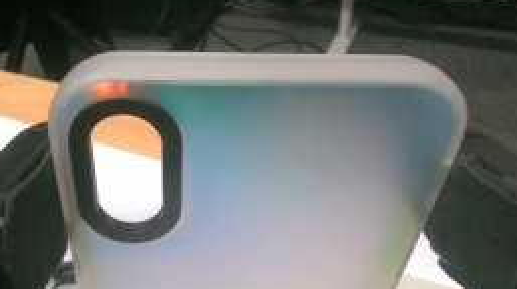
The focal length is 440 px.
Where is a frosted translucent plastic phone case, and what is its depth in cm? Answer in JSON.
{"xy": [268, 221], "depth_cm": 7.8}
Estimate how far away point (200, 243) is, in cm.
8.0
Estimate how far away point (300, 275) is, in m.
0.085
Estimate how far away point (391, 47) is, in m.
1.669
